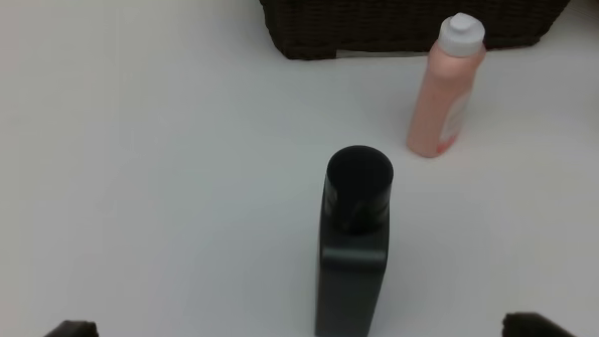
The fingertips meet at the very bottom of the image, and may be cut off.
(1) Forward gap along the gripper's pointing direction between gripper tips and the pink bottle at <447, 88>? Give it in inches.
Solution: 11.5 in
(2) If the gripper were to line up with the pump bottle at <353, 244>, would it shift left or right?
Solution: right
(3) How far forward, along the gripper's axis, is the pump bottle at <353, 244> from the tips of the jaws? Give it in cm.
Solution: 15.7 cm
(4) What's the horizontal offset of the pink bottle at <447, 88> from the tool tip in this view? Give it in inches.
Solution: 4.2 in to the right
